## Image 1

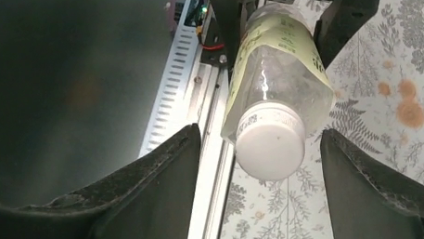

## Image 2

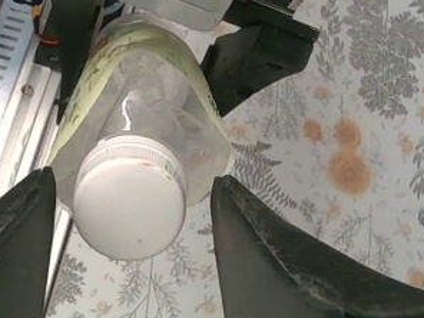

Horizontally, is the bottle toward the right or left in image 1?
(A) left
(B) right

(B)

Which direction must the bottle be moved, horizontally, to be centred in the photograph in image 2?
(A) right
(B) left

(A)

